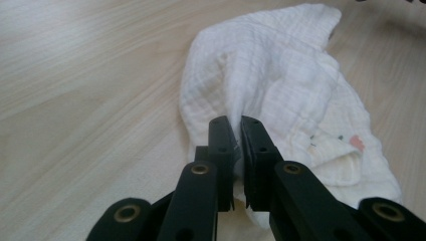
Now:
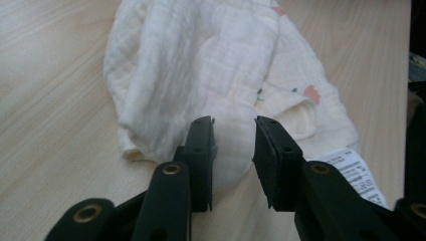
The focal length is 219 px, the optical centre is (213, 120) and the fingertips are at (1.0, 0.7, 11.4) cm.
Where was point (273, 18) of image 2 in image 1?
[333, 66]
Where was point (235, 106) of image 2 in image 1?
[292, 150]
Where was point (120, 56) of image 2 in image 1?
[197, 93]
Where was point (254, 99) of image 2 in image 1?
[308, 144]
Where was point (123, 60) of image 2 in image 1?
[199, 97]
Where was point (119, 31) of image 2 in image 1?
[197, 71]
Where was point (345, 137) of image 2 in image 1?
[388, 190]
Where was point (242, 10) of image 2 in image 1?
[306, 55]
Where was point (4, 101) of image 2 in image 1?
[94, 114]
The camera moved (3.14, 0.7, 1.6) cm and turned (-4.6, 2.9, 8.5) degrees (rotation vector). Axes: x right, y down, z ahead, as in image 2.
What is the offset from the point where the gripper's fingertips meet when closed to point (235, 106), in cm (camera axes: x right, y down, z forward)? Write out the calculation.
Match in image 1: (292, 150)
Lens distortion: small
With the camera's turn undone = (292, 150) rotated by (4.6, -2.9, -8.5) degrees = (281, 121)
Disparity in x = 281 - 235 = 46 px
Pixels from centre = 281 - 213 = 68 px
Depth = (focal length · move right - pixels from centre · move ahead) / disparity = (219 · 3.14 - 68 · 1.6) / 46 = (687.66 - 108.8) / 46 = 578.86 / 46 = 12.6 cm
Right of the camera = (x - centre x) · depth / focal length = (235 - 213) · 12.6 / 219 = 1.3 cm
Down from the camera = (y - centre y) · depth / focal length = (106 - 120) · 12.6 / 219 = -0.8 cm
Offset = (right, down, depth) - fingertips = (1.3, -0.8, 12.6) - (1.0, 0.7, 11.4) = (0.3, -1.5, 1.2) cm
Would closing now pinch that exact spot? no
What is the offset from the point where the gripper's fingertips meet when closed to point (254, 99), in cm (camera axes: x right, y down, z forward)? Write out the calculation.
Match in image 1: (308, 144)
Lens distortion: small
With the camera's turn undone = (308, 144) rotated by (4.6, -2.9, -8.5) degrees = (296, 113)
Disparity in x = 296 - 254 = 42 px
Pixels from centre = 296 - 213 = 83 px
Depth = (focal length · move right - pixels from centre · move ahead) / disparity = (219 · 3.14 - 83 · 1.6) / 42 = (687.66 - 132.8) / 42 = 554.86 / 42 = 13.2 cm
Right of the camera = (x - centre x) · depth / focal length = (254 - 213) · 13.2 / 219 = 2.5 cm
Down from the camera = (y - centre y) · depth / focal length = (99 - 120) · 13.2 / 219 = -1.3 cm
Offset = (right, down, depth) - fingertips = (2.5, -1.3, 13.2) - (1.0, 0.7, 11.4) = (1.5, -2.0, 1.8) cm
Would closing now pinch that exact spot? no
